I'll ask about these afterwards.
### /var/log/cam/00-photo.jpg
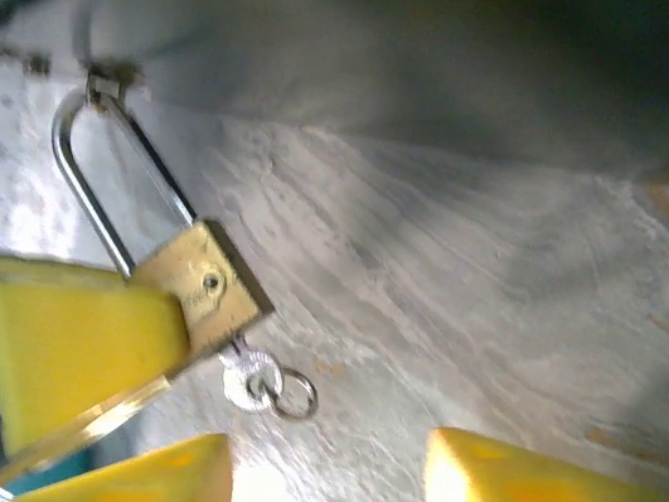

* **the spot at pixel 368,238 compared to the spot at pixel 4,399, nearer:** The spot at pixel 4,399.
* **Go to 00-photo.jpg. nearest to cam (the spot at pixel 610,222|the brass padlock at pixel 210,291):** The spot at pixel 610,222.
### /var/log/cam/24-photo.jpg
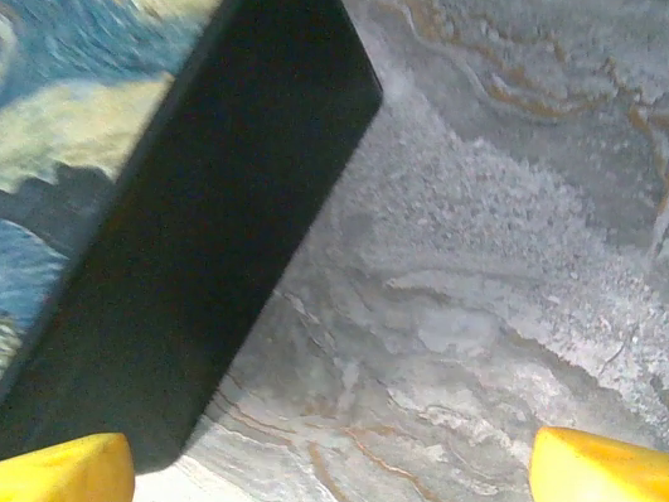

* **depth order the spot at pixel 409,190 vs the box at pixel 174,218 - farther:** The spot at pixel 409,190.
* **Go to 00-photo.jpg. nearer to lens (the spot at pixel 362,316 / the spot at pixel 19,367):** The spot at pixel 19,367.
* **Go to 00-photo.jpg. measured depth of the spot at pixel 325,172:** 0.143 m.
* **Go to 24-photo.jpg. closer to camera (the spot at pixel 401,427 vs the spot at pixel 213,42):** The spot at pixel 213,42.
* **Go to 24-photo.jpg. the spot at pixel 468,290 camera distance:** 0.158 m.
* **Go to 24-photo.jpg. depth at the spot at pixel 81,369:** 0.118 m.
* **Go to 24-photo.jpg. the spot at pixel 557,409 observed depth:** 0.140 m.
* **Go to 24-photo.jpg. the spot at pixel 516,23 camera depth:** 0.177 m.
